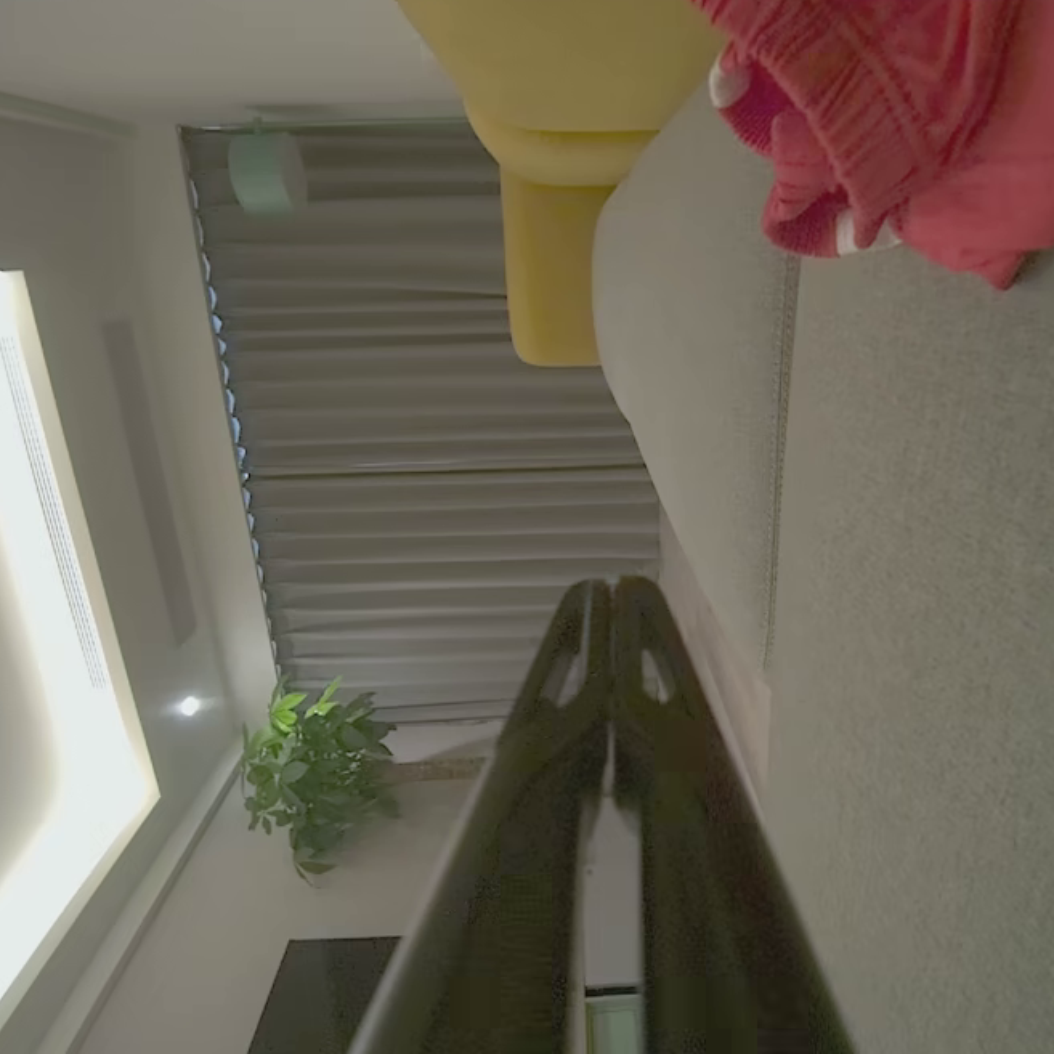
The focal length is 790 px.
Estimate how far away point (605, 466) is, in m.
3.888
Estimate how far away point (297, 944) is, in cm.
294.0
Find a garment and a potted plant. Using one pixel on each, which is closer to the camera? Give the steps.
Garment: at (974, 76), depth ≈ 13.6 cm
Potted plant: at (313, 767), depth ≈ 335.9 cm
Comparison: 13.6 < 335.9
Closer: garment
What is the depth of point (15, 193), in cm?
266.3
